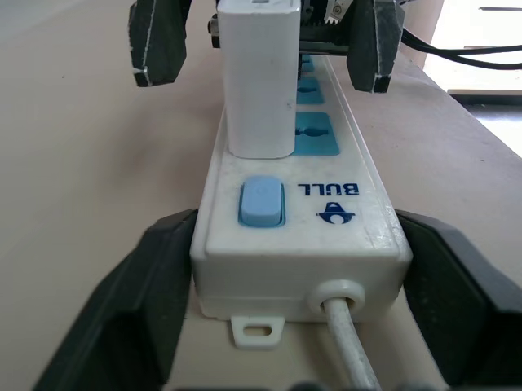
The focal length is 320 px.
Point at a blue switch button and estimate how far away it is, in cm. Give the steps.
Position in the image: (262, 203)
Edges: (240, 201), (283, 201)
Span in pixels = 283 - 240 = 43 px
Real span ≈ 1.2 cm
Depth = focal length × real span / span in pixels = 320 × 1.2 / 43 = 8.9 cm
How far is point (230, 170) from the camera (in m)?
0.11
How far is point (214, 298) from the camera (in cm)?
9.4
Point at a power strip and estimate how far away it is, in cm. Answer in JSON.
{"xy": [327, 239], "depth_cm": 8.6}
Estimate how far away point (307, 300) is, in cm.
9.3
